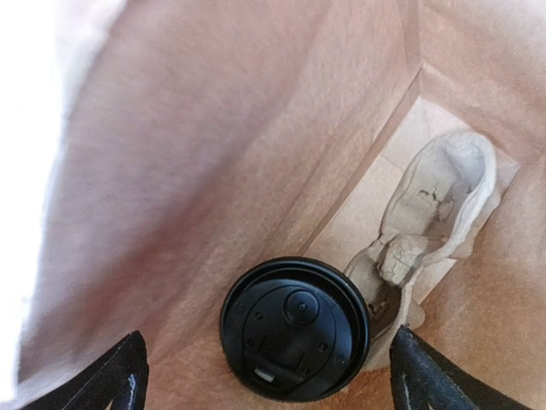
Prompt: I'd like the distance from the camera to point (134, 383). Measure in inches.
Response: 3.2 inches

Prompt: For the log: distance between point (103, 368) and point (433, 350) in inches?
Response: 3.9 inches

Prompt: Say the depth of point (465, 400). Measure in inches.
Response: 1.9 inches

